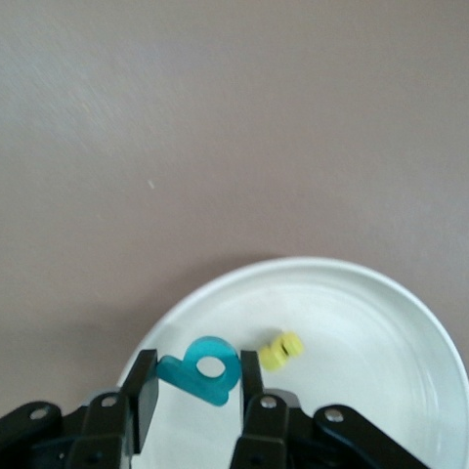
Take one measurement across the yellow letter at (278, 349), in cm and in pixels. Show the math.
Physical size ≈ 1.3 cm
Edge pixels: (272, 341), (287, 361)
Size in the image = sqrt((287 - 272)^2 + (361 - 341)^2) = 25 px
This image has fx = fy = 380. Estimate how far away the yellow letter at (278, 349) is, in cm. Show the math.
Depth = focal length * physical size / size in the image = 380 * 1.3 / 25 = 19.8 cm
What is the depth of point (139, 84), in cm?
20.2
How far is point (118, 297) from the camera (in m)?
0.205
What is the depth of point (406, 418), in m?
0.227
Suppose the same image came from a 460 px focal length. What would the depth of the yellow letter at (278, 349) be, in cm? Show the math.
Depth = focal length * physical size / size in the image = 460 * 1.3 / 25 = 23.9 cm
